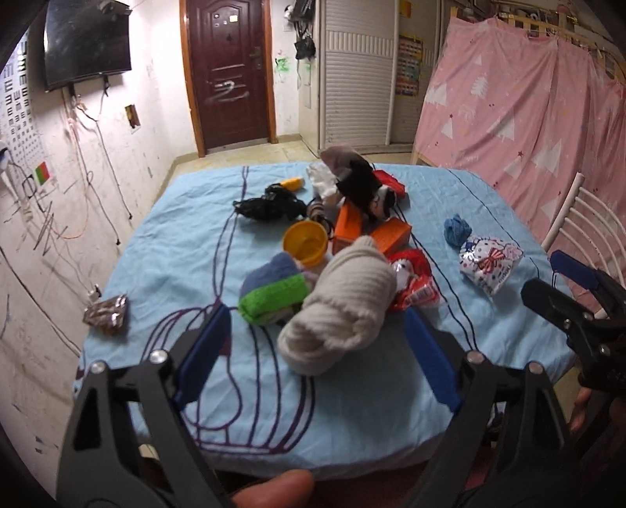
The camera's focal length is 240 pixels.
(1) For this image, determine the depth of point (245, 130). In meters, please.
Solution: 2.362 meters.
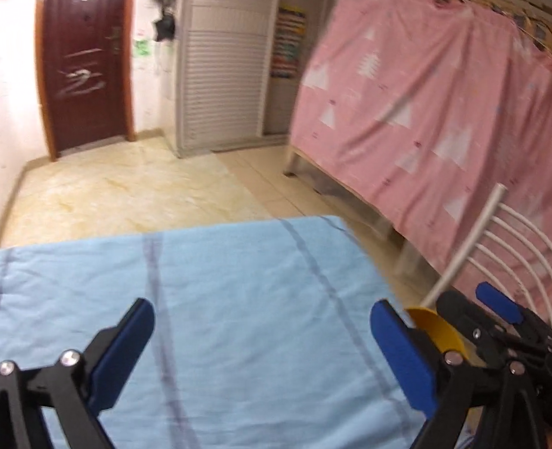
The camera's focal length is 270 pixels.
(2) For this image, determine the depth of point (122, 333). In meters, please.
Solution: 0.076 meters.
